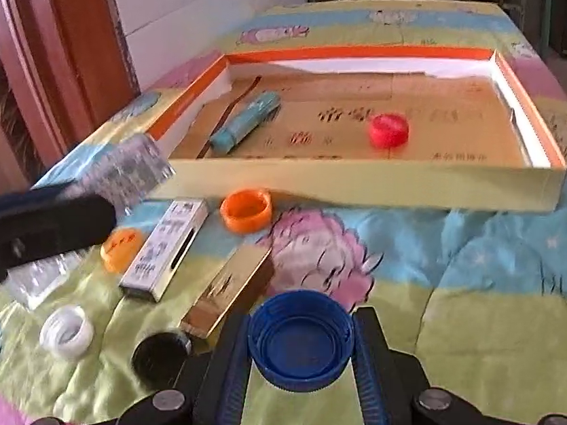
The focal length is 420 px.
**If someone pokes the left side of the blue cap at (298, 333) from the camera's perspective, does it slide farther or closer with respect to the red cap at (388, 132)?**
Closer.

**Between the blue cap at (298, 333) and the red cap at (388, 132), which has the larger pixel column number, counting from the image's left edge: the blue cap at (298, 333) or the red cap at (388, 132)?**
The red cap.

